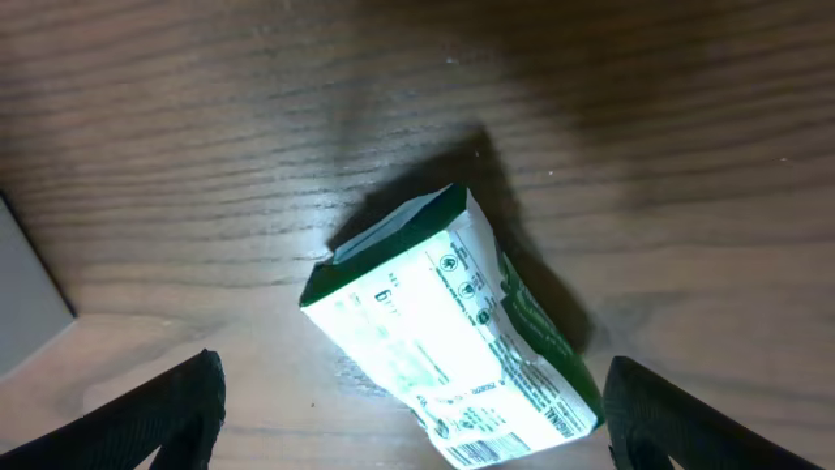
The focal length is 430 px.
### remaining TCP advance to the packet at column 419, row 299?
1.7 centimeters along the approach axis.

